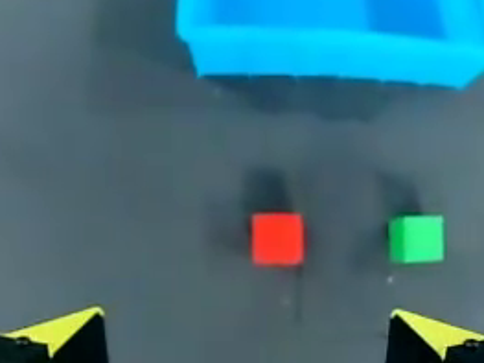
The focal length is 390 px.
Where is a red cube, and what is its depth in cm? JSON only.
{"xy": [280, 240], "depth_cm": 23.9}
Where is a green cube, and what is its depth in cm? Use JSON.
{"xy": [414, 240], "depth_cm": 24.0}
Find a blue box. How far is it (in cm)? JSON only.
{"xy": [341, 52], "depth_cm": 24.3}
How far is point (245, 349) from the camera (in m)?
0.253
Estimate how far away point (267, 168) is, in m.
0.275
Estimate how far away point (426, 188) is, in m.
0.275
